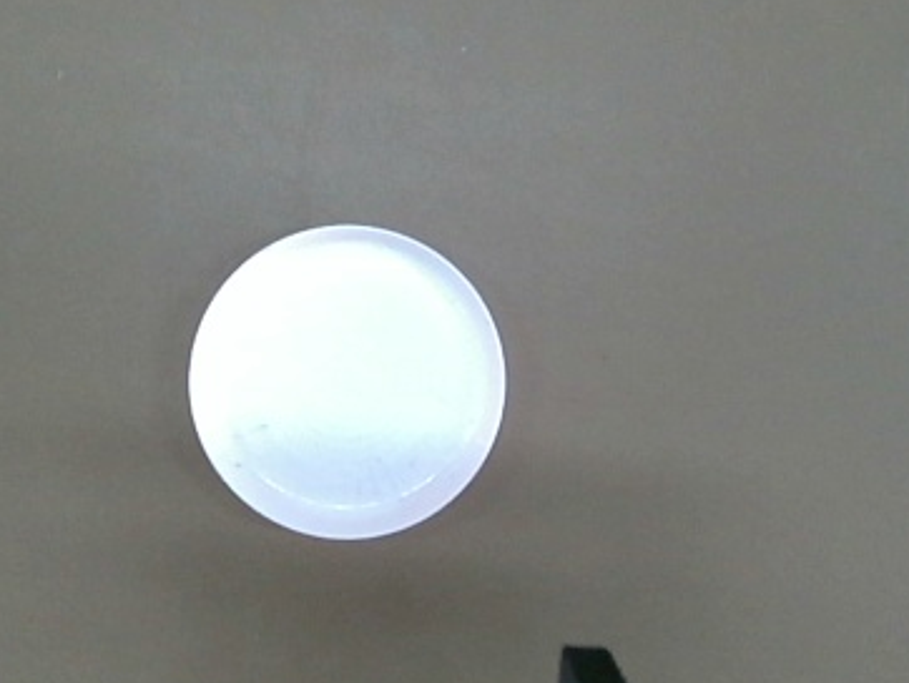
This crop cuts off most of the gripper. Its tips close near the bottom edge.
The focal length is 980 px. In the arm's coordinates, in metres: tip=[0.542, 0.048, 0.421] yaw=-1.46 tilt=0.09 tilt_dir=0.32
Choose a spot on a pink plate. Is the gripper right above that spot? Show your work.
Pink plate: pixel (347, 385)
Going straight down, the gripper lands at: (336, 394)
Error right in the picture ~ 0.007 m
Error up in the picture ~ 0.005 m
Picture right, in the arm's axes = (cos(yaw), sin(yaw)) = (cos(-1.46), sin(-1.46)) = (0.111, -0.994)
Picture up, in the arm's axes = (-sin(yaw), cos(yaw)) = (0.994, 0.111)
Move = error right * picture right + error up * picture up = 0.007 * (0.111, -0.994) + 0.005 * (0.994, 0.111) = (0.006, -0.006) m
New position = tip + move = (0.542, 0.048) + (0.006, -0.006) = (0.548, 0.042) m
Distance to move = sqrt(0.006**2 + (-0.006)**2) = 0.008 m
Lined up (within 0.02 m)? 0.008 < 0.02, so yes
